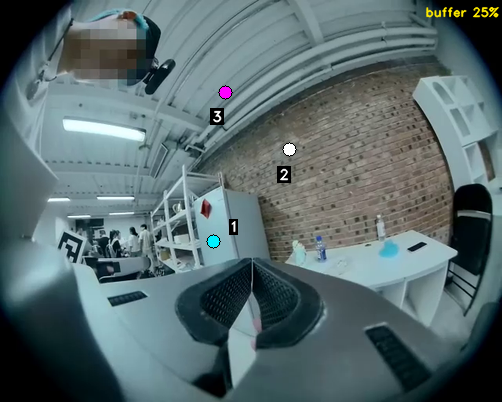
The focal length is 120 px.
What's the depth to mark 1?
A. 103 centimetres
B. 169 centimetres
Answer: A. 103 centimetres
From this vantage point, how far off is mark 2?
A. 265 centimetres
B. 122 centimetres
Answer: B. 122 centimetres
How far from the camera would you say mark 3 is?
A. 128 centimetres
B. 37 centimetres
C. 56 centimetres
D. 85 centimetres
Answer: A. 128 centimetres
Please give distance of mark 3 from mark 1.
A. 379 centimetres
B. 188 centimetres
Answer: B. 188 centimetres
